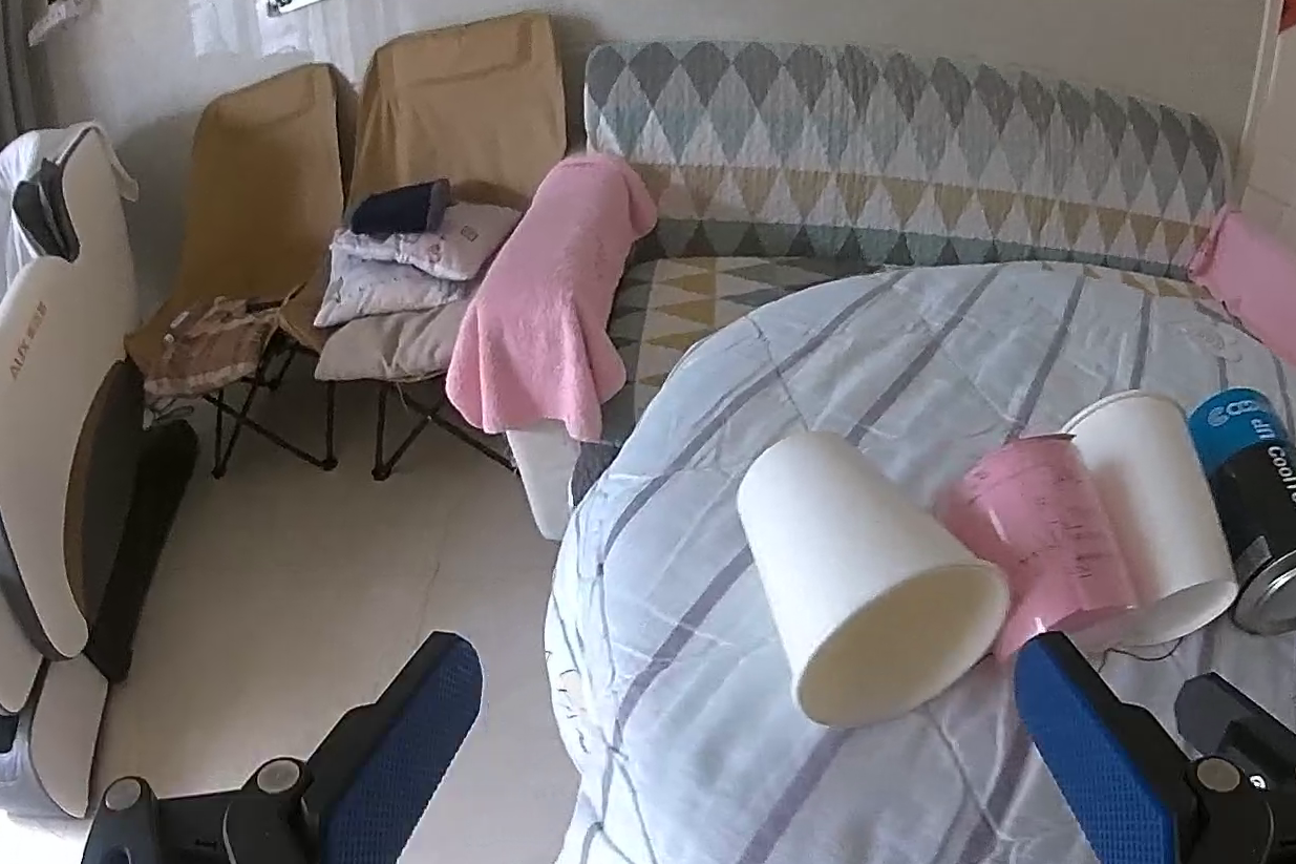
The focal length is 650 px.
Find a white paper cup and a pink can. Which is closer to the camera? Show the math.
White paper cup: pixel (848, 633), depth ≈ 16.4 cm
Pink can: pixel (1028, 510), depth ≈ 19.3 cm
Comparison: 16.4 < 19.3
Closer: white paper cup
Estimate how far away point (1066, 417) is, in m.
0.323
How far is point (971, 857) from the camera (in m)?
0.158
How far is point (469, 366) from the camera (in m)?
0.775
